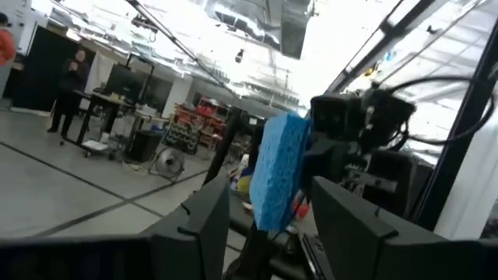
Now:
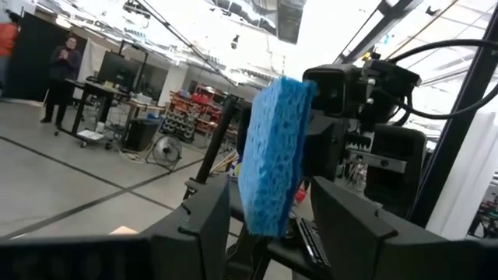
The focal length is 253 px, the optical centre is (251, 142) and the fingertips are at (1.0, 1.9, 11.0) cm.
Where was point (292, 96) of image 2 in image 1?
[294, 128]
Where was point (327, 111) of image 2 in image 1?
[330, 134]
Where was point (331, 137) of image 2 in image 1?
[331, 158]
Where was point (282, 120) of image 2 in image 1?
[286, 145]
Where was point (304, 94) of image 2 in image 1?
[303, 127]
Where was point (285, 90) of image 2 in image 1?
[289, 124]
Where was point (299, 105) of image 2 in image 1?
[299, 135]
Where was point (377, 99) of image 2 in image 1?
[377, 124]
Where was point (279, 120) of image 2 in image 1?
[284, 146]
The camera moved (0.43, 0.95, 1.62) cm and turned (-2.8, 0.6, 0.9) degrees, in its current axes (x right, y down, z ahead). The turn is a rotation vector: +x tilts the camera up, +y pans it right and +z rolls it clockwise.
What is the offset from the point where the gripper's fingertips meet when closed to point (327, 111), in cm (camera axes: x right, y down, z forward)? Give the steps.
Same point in image 1: (330, 134)
Lens distortion: small
Corrected for the turn = (330, 134) rotated by (2.8, -0.6, -0.9) degrees = (327, 120)
Shift in y = 120 − 111 = 9 px, too small to triangulate
Depth ≈ 25.4 cm
Right of the camera = (x − centre x) × depth / focal length = (327 − 251) × 25.4 / 253 = 7.6 cm
Down from the camera = (y − centre y) × depth / focal length = (111 − 142) × 25.4 / 253 = -3.1 cm
From the fingertips = (right, down, depth) − fingertips = (7.6, -3.1, 25.4) − (1.0, 1.9, 11.0) = (6.6, -5.0, 14.4) cm
If I closed now, would that point be between the fingertips? no
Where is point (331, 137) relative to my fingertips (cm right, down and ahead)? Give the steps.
Same point in image 1: (331, 158)
Lens distortion: small
Corrected for the turn = (331, 158) rotated by (2.8, -0.6, -0.9) degrees = (328, 144)
Shift in y = 144 − 137 = 7 px, too small to triangulate
Depth ≈ 20.3 cm
Right of the camera = (x − centre x) × depth / focal length = (331 − 251) × 20.3 / 253 = 6.4 cm
Down from the camera = (y − centre y) × depth / focal length = (137 − 142) × 20.3 / 253 = -0.4 cm
From the fingertips = (right, down, depth) − fingertips = (6.4, -0.4, 20.3) − (1.0, 1.9, 11.0) = (5.4, -2.3, 9.3) cm
If I closed now, would that point be between the fingertips? no
